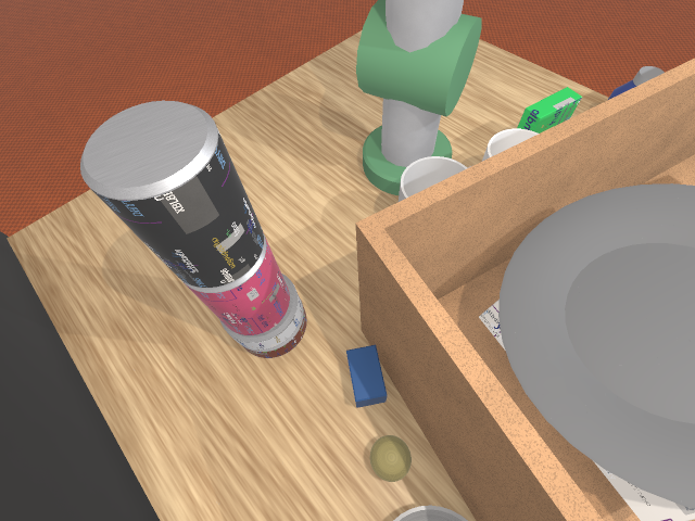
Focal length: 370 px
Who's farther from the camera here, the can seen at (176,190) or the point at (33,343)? the point at (33,343)
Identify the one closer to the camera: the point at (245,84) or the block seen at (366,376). the block seen at (366,376)
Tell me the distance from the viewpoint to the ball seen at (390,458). 33.5 cm
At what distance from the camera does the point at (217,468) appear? 37.3 cm
